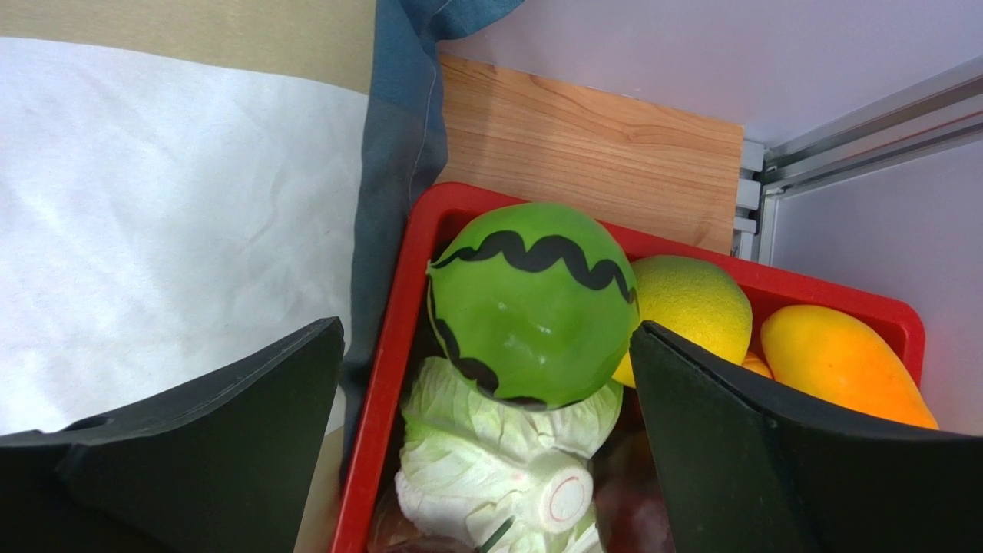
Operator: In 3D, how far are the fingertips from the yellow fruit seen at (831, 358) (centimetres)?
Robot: ~19.4 cm
